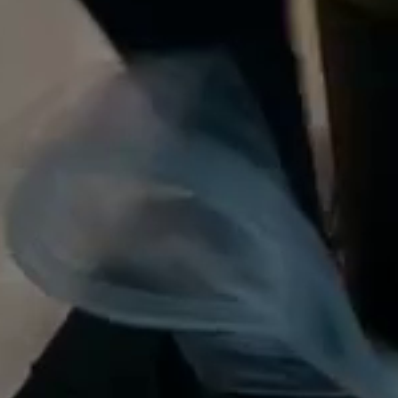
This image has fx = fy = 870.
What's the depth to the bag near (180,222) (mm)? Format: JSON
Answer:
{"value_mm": 87}
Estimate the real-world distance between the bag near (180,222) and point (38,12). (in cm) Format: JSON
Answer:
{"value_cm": 32.0}
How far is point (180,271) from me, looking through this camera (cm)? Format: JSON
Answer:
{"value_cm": 8.8}
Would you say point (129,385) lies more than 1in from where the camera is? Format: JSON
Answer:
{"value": true}
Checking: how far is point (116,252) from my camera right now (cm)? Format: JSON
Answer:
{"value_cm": 8.9}
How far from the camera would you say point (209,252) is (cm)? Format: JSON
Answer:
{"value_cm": 8.8}
